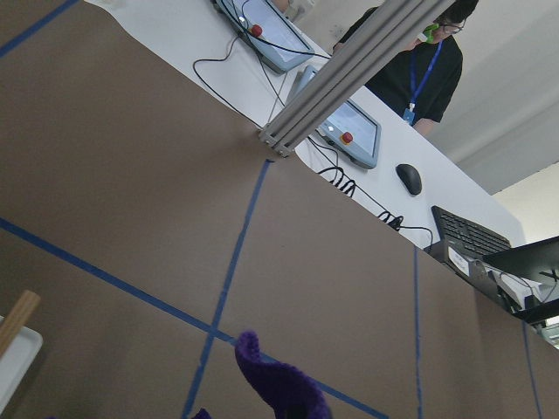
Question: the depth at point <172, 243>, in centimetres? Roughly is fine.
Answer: Roughly 55 centimetres.

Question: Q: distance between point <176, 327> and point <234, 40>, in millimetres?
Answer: Best guess: 812 millimetres.

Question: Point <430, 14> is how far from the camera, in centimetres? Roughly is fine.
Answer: It's 56 centimetres away.

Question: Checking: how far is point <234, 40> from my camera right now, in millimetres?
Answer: It's roughly 1059 millimetres from the lens.

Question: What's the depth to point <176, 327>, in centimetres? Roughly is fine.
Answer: Roughly 50 centimetres from the viewpoint.

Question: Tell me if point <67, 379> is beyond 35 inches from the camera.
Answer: no

